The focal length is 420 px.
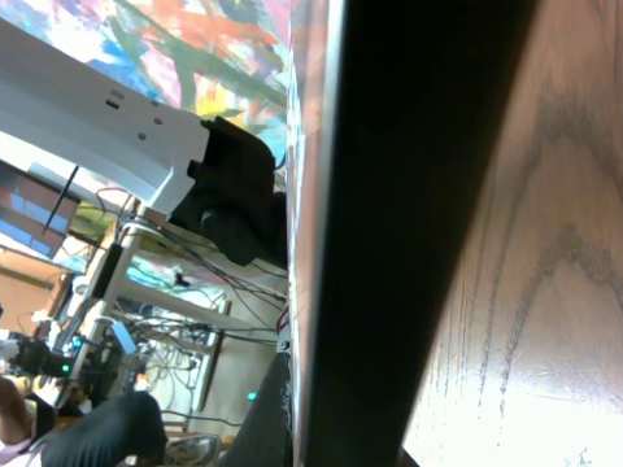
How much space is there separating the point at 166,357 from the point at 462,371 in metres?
2.855

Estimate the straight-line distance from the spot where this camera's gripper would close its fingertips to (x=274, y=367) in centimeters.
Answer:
1.4

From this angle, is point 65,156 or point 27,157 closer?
point 65,156

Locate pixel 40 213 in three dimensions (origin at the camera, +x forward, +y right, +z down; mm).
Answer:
(1660, -1100, -82)

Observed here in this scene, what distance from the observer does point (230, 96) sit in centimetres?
109.8

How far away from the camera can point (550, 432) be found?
8.24 inches

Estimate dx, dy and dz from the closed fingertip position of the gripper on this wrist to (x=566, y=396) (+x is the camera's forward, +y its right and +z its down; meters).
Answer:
(0.116, 0.129, 0.046)

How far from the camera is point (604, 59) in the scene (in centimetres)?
26.7

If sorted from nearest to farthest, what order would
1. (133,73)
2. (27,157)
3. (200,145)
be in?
(200,145) < (133,73) < (27,157)

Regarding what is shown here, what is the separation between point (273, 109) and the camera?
3.639 feet

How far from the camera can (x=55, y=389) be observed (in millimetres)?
1258

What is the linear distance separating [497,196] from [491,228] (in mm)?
24

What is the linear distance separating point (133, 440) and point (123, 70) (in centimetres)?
94.8

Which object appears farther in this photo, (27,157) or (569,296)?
(27,157)

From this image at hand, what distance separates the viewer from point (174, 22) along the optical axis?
919 mm

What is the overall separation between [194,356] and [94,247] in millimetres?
899

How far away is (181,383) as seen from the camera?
8.336 ft

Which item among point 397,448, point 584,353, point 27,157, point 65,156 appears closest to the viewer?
point 397,448

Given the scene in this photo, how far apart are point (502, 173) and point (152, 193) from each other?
242 millimetres

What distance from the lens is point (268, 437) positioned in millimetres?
62

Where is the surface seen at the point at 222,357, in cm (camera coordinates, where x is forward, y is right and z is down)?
(242.1, -51.7, 71.7)

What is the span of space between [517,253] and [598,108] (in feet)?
0.327

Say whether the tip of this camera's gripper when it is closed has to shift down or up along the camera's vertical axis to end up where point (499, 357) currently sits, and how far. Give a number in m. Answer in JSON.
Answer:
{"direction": "down", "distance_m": 0.037}

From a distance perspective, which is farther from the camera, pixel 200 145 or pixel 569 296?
pixel 200 145

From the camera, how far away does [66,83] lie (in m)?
0.251

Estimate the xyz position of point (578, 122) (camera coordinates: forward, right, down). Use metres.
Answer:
(0.264, 0.165, -0.069)

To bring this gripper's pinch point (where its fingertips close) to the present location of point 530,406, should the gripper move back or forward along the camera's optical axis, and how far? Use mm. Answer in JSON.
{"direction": "forward", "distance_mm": 127}
